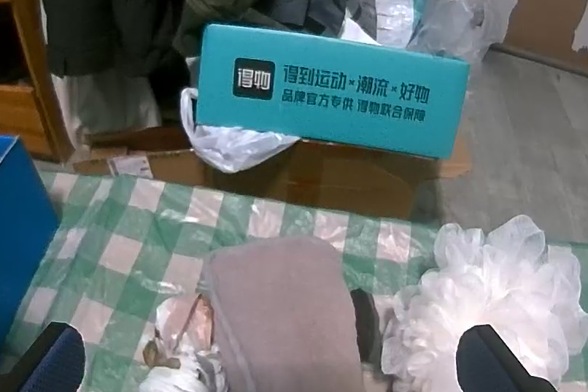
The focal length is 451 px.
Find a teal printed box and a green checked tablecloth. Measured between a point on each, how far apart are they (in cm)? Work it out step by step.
Teal printed box: pixel (328, 96), depth ~ 55.2 cm
Green checked tablecloth: pixel (116, 242), depth ~ 38.8 cm
Offset across the image ~ 27.0 cm
Depth offset = 55.2 - 38.8 = 16.4 cm
Straight-line distance = sqrt(offset across the image**2 + depth offset**2) = sqrt(27.0**2 + 16.4**2) = 31.6 cm
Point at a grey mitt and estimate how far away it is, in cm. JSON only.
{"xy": [291, 345], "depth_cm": 29.3}
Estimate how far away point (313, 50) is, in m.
0.527
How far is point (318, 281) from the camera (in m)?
0.328
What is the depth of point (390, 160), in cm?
61.4
